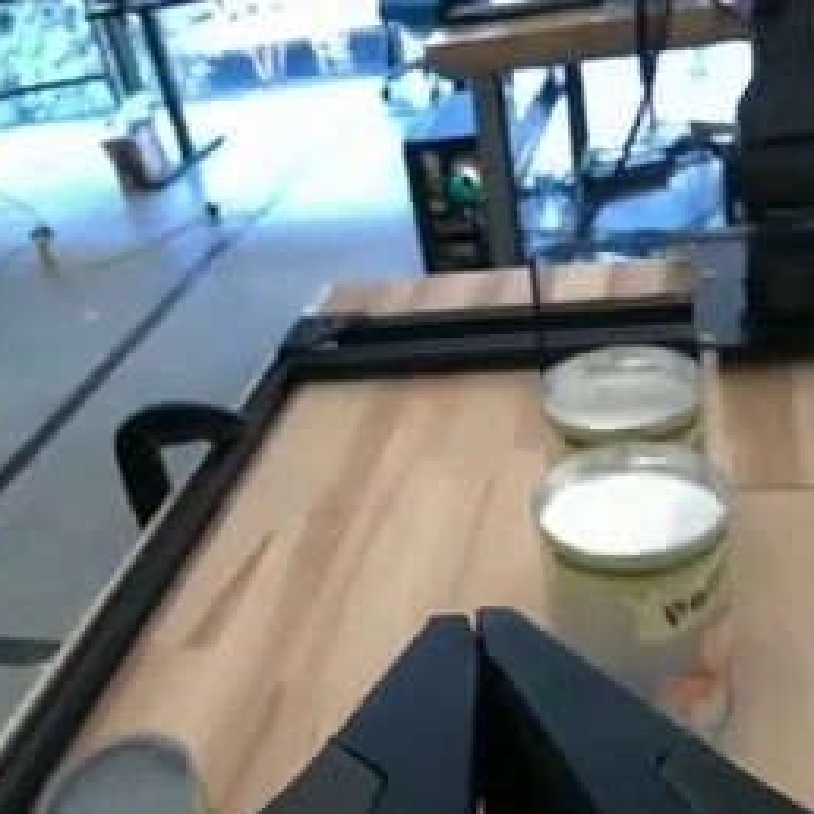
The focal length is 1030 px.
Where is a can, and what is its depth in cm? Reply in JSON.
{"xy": [632, 500], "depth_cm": 35.5}
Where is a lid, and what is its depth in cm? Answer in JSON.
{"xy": [619, 389], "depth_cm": 41.4}
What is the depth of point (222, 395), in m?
2.594
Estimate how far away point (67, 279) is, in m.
3.546
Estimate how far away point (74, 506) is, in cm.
228.2
